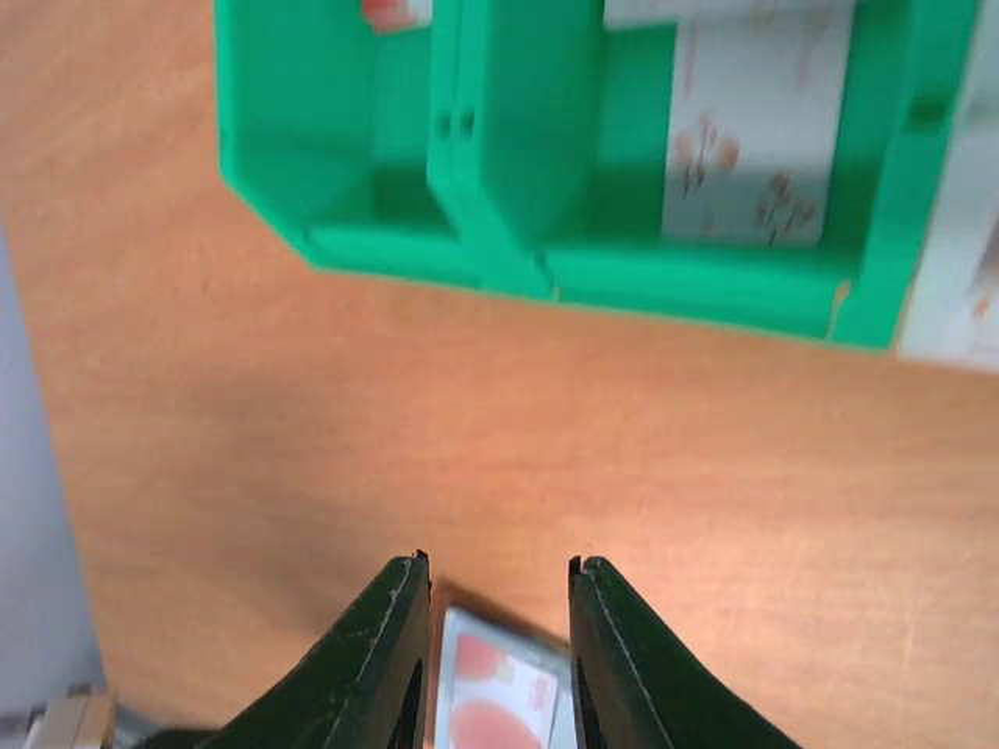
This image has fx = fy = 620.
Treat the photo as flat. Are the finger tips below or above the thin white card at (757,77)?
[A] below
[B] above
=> [A]
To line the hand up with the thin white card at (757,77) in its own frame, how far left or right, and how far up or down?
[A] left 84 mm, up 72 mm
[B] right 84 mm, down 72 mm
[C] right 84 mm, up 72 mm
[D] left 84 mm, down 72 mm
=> [C]
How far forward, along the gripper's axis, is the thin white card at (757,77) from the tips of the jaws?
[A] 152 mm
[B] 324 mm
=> [A]
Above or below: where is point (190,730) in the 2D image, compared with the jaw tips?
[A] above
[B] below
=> [B]
